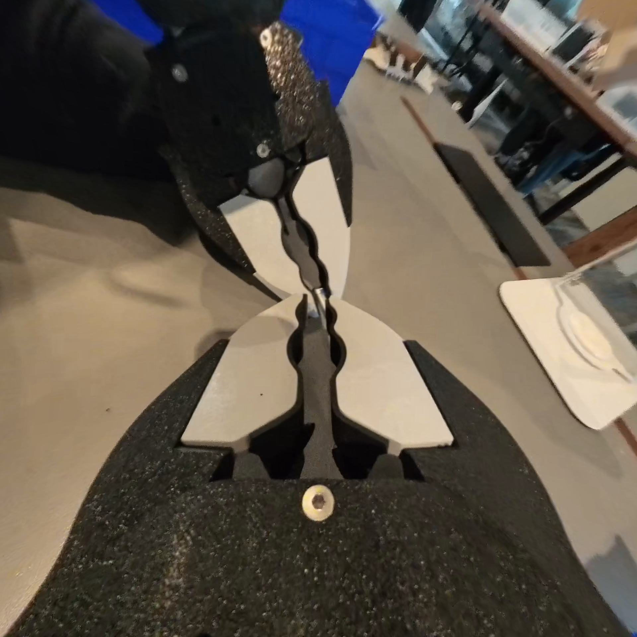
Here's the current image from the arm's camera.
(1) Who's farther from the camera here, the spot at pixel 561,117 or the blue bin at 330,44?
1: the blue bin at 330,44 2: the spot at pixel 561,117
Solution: 2: the spot at pixel 561,117
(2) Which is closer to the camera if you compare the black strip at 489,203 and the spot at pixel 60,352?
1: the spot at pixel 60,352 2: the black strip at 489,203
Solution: 1: the spot at pixel 60,352
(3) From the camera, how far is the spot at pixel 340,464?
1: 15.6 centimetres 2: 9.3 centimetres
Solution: 1: 15.6 centimetres
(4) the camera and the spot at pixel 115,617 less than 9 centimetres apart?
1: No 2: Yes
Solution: 2: Yes
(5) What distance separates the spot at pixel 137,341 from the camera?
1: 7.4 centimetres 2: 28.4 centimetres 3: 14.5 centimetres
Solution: 3: 14.5 centimetres
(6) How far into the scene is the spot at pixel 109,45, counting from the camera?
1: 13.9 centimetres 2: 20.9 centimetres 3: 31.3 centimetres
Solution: 1: 13.9 centimetres
